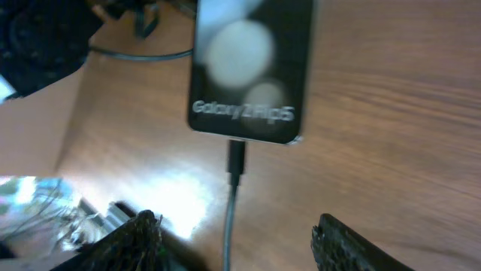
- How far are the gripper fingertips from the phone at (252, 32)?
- 3.6 inches.
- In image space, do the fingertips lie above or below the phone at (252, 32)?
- Below.
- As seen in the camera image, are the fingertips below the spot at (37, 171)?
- Yes.
